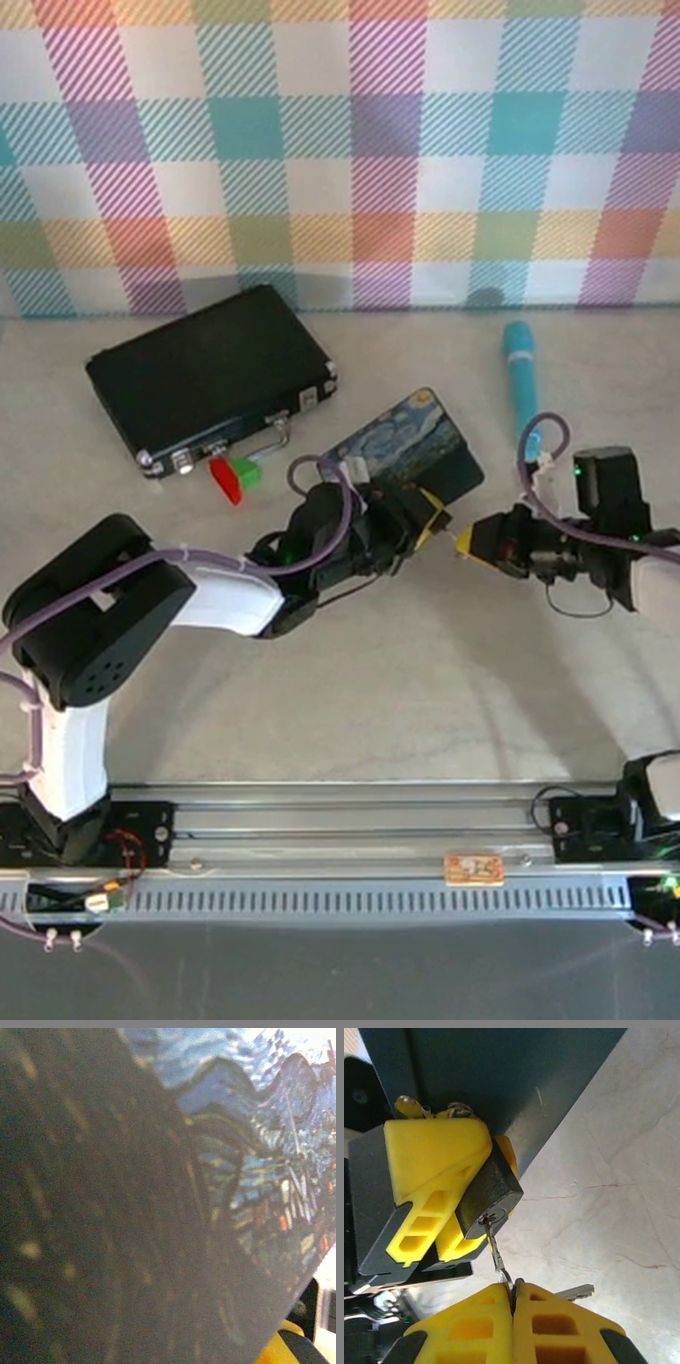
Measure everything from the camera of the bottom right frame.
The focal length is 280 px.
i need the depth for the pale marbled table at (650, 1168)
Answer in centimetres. about 16.2 centimetres
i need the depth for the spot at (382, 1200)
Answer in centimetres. about 9.9 centimetres
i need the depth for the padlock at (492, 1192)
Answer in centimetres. about 10.3 centimetres
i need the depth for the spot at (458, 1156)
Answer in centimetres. about 9.8 centimetres
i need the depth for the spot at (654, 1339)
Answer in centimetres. about 16.0 centimetres
